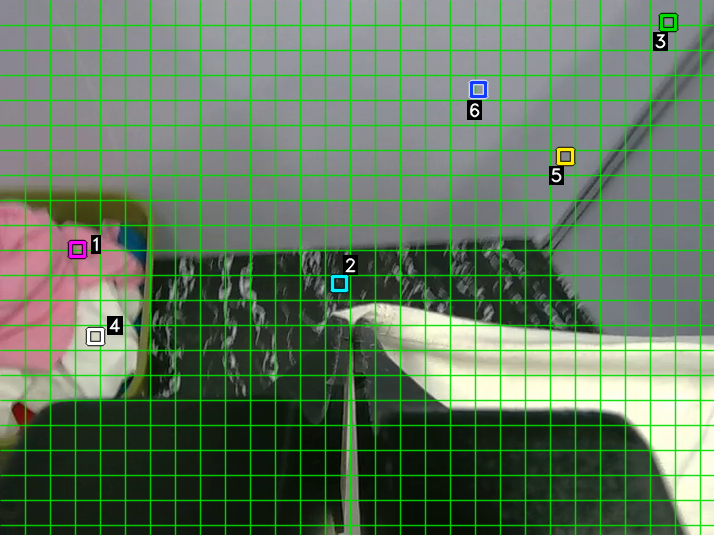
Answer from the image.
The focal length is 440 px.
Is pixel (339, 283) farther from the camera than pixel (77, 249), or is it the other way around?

pixel (339, 283)

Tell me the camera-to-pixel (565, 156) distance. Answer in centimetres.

90.5

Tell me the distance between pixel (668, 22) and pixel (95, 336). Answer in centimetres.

98.2

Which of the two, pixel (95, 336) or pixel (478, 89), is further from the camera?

pixel (478, 89)

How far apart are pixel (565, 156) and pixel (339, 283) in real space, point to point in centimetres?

54.1

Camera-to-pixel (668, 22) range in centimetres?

71.5

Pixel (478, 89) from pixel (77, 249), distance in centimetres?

64.9

